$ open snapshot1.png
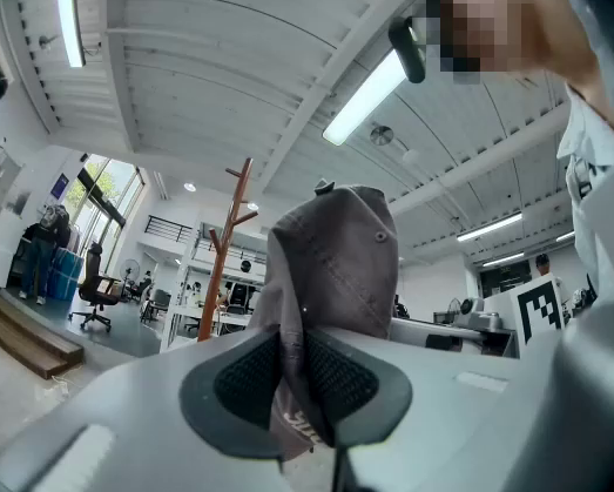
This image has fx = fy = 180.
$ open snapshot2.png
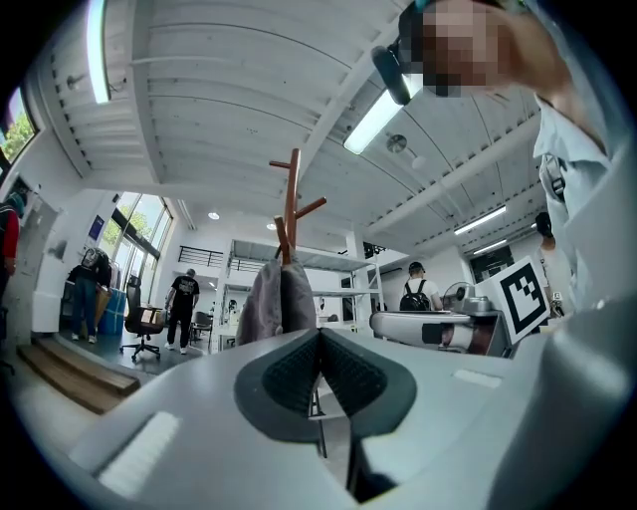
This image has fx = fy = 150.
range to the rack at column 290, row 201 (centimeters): 38
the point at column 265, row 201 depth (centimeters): 221
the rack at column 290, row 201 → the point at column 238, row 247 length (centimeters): 139
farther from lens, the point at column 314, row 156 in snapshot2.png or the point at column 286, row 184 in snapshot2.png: point at column 286, row 184 in snapshot2.png
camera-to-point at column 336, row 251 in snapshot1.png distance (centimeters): 12
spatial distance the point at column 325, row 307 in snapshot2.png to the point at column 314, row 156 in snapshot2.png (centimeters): 483
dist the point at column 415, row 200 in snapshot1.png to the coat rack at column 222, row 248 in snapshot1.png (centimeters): 272
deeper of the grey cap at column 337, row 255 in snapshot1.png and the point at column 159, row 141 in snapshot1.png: point at column 159, row 141 in snapshot1.png
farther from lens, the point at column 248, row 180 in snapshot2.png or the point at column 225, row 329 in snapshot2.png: point at column 248, row 180 in snapshot2.png
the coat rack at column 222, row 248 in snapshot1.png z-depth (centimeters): 51
